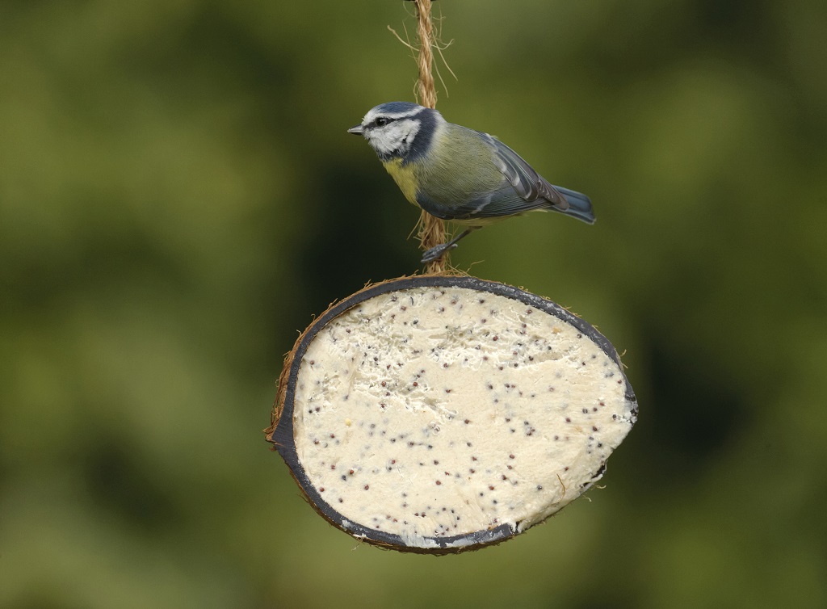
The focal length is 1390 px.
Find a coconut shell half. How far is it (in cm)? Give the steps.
Pixel: (447, 412)
Edges: (266, 432), (633, 397)
Apparent size = √((633 - 266)² + (432 - 397)²) = 369 px
True size ≈ 16.5 cm
Depth = focal length · true size / apparent size = 1390 · 16.5 / 369 = 62.2 cm
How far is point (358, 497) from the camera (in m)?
0.614
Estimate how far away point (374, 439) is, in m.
0.626
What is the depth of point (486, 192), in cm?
63.1
